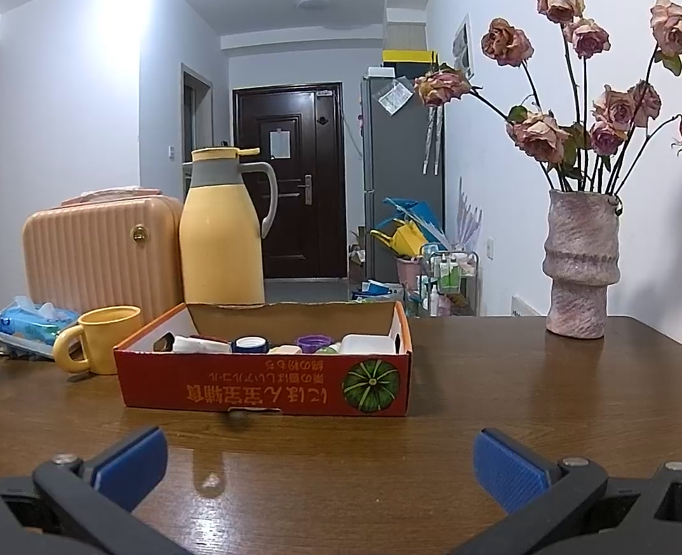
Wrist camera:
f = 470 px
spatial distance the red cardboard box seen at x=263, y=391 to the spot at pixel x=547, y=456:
290 mm
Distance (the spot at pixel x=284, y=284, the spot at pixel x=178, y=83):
2295 mm
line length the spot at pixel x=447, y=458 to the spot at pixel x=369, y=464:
71 mm
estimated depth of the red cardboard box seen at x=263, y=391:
476 mm
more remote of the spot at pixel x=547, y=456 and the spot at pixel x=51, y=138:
the spot at pixel x=51, y=138
